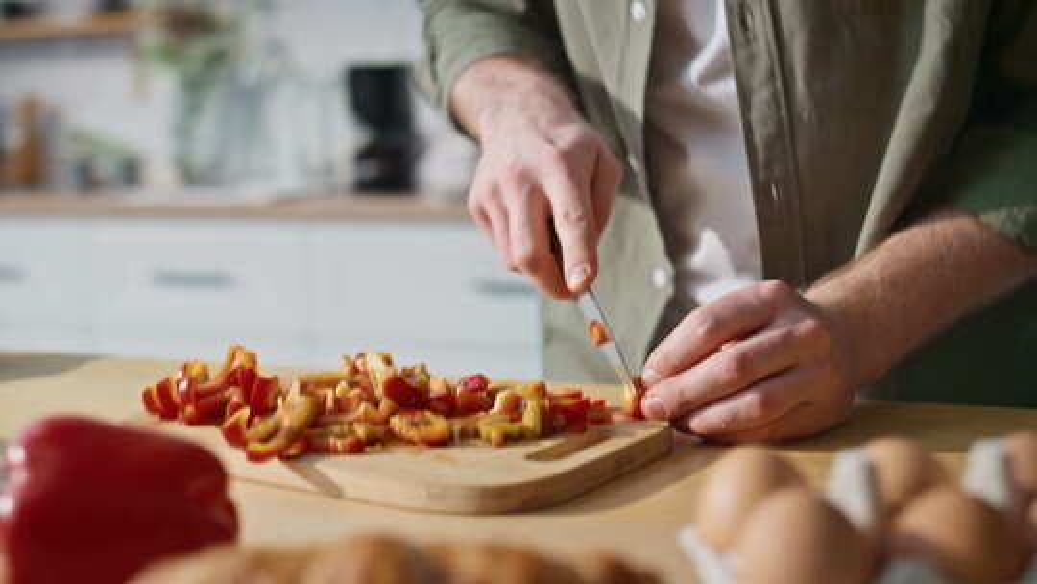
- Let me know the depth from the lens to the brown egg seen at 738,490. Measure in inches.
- Approximately 34.0 inches
